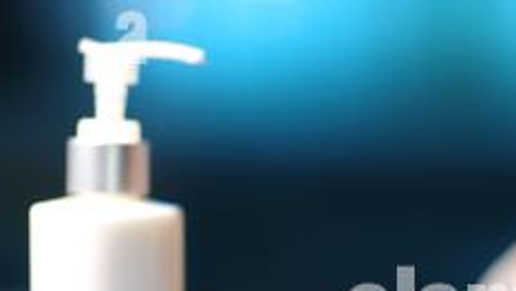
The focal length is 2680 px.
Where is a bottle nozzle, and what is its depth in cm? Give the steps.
Location: (109, 126)
Opposite edges: (95, 190), (135, 42)
Apparent size = √((135 − 95)² + (190 − 42)²) = 153 px
Real size ≈ 5.5 cm
Depth = focal length × real size / apparent size = 2680 × 5.5 / 153 = 96.3 cm
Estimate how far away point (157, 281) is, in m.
0.952
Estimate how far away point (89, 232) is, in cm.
94.2
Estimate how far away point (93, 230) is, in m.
0.942
